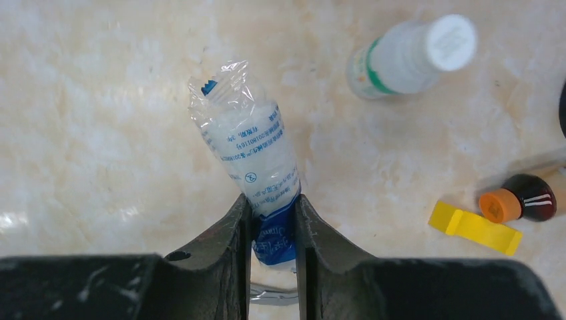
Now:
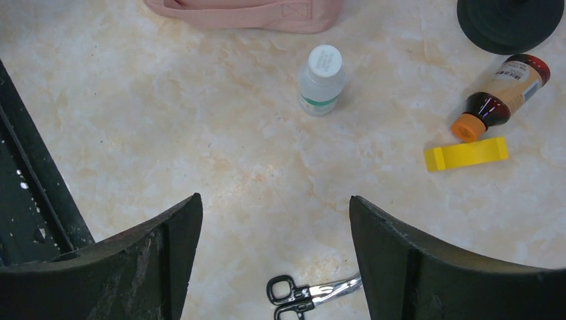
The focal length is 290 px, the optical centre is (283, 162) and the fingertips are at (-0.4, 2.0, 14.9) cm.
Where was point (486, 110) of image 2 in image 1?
[534, 200]
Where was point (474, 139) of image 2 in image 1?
[500, 221]
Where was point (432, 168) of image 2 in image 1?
[435, 223]
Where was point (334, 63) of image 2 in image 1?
[460, 55]
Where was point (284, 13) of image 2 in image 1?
out of view
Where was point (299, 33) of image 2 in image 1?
out of view
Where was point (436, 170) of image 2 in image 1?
[441, 230]
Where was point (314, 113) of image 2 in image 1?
[359, 91]
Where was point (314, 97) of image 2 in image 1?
[386, 79]
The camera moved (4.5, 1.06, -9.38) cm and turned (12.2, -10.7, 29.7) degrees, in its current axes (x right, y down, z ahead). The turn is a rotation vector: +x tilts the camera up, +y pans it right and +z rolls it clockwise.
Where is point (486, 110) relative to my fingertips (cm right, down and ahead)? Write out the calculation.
Match in image 1: (534, 200)
Lens distortion: small
Without the rotation = (534, 200) rotated by (-12.2, 10.7, -29.7) degrees = (646, 100)
Parallax in x = 646 - 486 = 160 px
Pixels from centre = 646 - 283 = 363 px
Depth = (focal length · move right - pixels from centre · move ahead) / parallax = (290 · 4.5 - 363 · (-9.38)) / 160 = (1305 - (-3404.94)) / 160 = 4709.94 / 160 = 29.4 cm
Right of the camera ≈ 21.0 cm
Down from the camera ≈ -5.3 cm
Offset = (right, down, depth) - fingertips = (21.0, -5.3, 29.4) - (-0.4, 2.0, 14.9) = (21.4, -7.3, 14.5) cm
If I closed now, would that point be between the fingertips? no
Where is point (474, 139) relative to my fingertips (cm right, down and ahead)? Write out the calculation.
Match in image 1: (500, 221)
Lens distortion: small
Without the rotation = (500, 221) rotated by (-12.2, 10.7, -29.7) degrees = (624, 143)
Parallax in x = 624 - 474 = 150 px
Pixels from centre = 624 - 283 = 341 px
Depth = (focal length · move right - pixels from centre · move ahead) / parallax = (290 · 4.5 - 341 · (-9.38)) / 150 = (1305 - (-3198.58)) / 150 = 4503.58 / 150 = 30.0 cm
Right of the camera ≈ 20.1 cm
Down from the camera ≈ -2.4 cm
Offset = (right, down, depth) - fingertips = (20.1, -2.4, 30.0) - (-0.4, 2.0, 14.9) = (20.5, -4.4, 15.1) cm
If I closed now, would that point be between the fingertips? no
